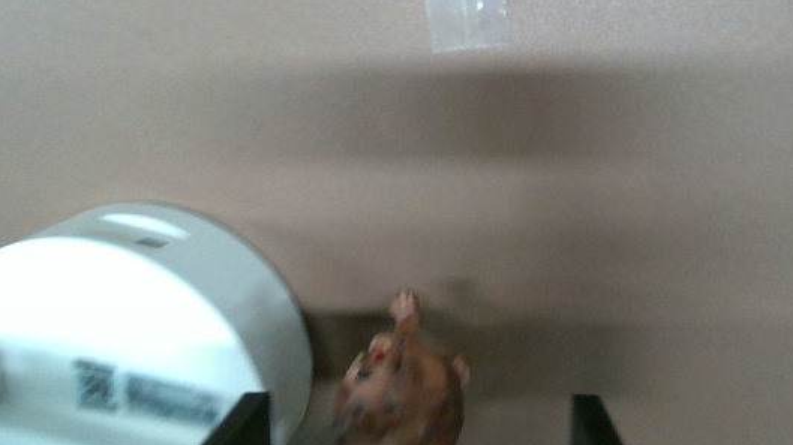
Prompt: remaining gripper advance to the white round-based stand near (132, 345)?
Response: About 2.3 centimetres.

Prompt: How far do I shift left or right to line up with the lion statue?
Response: It comes to 0.4 centimetres left.

Prompt: Across and up/down, how far is the white round-based stand from where the TCP is pointing?
Response: 9.5 centimetres left and 1.1 centimetres up in the end effector's frame.

